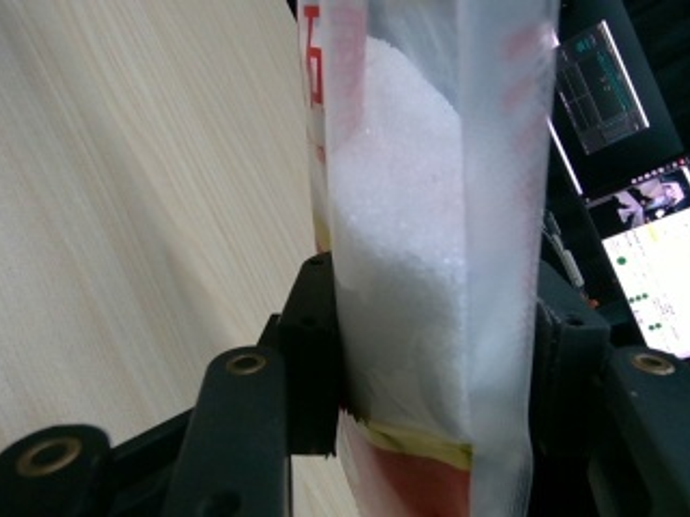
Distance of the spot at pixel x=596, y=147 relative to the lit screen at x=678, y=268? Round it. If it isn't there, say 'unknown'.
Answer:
49 cm
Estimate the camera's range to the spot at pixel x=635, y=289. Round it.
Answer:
153 cm
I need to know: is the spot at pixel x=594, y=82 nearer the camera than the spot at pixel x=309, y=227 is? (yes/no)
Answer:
No
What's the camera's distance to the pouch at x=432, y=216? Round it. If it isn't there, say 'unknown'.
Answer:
6 cm
